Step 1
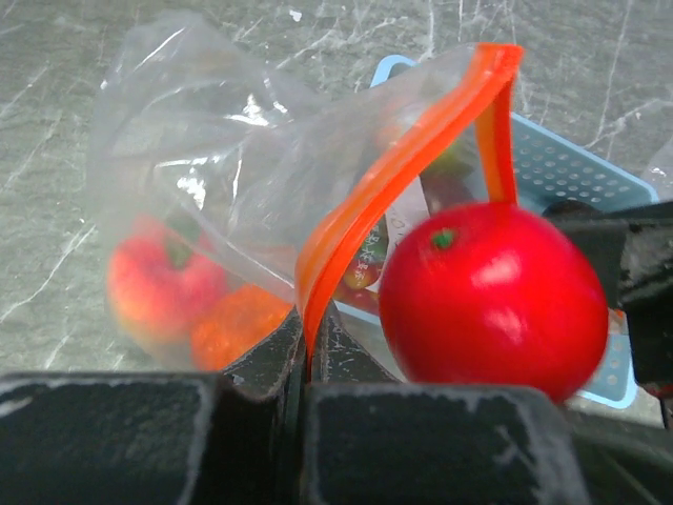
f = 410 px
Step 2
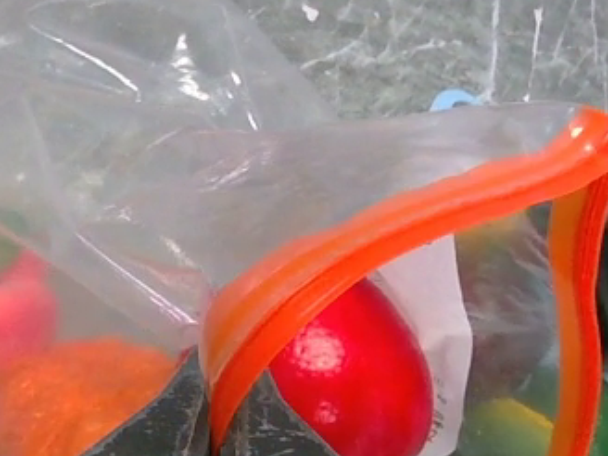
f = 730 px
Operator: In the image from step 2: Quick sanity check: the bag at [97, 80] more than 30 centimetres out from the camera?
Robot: Yep
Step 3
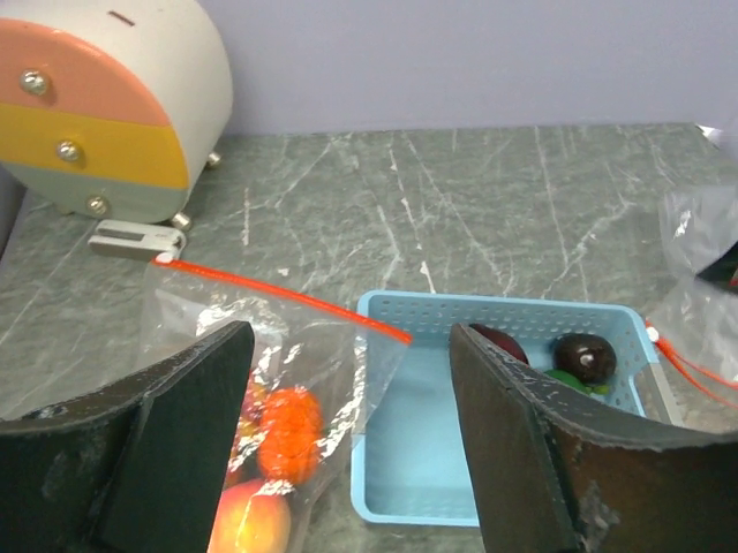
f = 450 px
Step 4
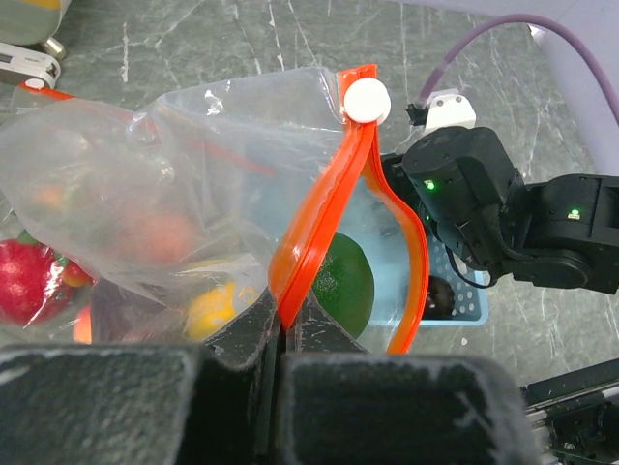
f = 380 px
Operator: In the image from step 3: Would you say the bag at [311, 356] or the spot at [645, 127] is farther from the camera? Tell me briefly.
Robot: The spot at [645, 127], by depth.
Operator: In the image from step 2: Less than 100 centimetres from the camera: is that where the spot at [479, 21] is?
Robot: Yep
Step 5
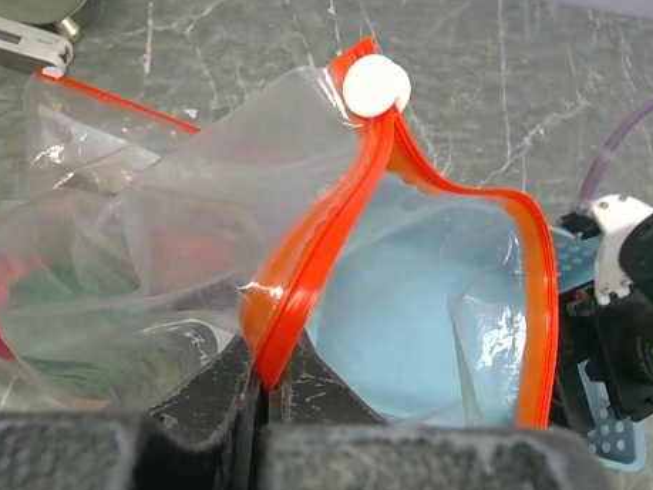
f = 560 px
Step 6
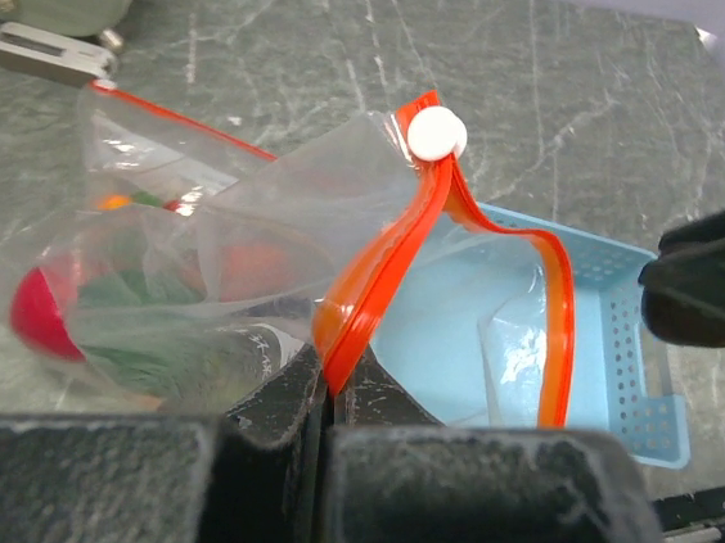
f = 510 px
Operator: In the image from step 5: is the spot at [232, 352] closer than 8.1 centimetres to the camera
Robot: Nope
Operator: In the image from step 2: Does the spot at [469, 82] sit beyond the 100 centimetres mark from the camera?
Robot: Nope
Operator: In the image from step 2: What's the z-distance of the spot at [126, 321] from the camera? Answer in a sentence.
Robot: It's about 30.1 centimetres away.
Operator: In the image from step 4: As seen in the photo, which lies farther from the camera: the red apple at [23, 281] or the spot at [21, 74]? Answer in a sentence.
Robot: The spot at [21, 74], it's more distant.
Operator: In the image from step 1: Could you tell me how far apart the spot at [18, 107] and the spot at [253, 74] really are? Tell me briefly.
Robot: Just about 19.2 centimetres.
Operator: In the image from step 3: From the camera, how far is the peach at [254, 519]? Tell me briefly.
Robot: About 33.6 centimetres from the camera.
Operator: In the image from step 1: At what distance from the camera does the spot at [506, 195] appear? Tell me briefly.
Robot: About 15.4 centimetres.
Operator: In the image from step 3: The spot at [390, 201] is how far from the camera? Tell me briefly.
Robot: Maybe 64.4 centimetres.
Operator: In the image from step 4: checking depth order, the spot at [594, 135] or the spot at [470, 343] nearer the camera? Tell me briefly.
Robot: Should be the spot at [470, 343].
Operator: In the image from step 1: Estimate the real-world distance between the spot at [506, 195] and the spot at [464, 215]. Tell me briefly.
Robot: Best guess: 2.1 centimetres.
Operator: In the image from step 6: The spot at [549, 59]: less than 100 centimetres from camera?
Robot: Yep
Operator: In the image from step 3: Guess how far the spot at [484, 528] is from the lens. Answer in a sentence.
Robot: It's about 9.2 centimetres away.
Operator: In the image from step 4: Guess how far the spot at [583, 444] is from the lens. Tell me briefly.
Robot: Roughly 48.5 centimetres.
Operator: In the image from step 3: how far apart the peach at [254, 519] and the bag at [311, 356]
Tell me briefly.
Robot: Around 13.6 centimetres, point to point.
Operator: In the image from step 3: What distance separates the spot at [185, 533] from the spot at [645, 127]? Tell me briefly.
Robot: Best guess: 96.2 centimetres.
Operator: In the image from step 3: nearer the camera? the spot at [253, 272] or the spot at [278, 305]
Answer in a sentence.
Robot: The spot at [278, 305] is nearer the lens.
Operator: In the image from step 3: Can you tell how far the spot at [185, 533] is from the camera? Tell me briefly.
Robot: 9.6 centimetres, roughly.
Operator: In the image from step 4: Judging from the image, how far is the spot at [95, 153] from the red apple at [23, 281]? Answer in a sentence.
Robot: My estimate is 12.4 centimetres.
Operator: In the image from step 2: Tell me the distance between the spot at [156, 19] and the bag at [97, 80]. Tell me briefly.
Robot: Estimated: 6.4 centimetres.
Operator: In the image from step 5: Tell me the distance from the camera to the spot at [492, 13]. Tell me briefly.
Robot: About 79.9 centimetres from the camera.
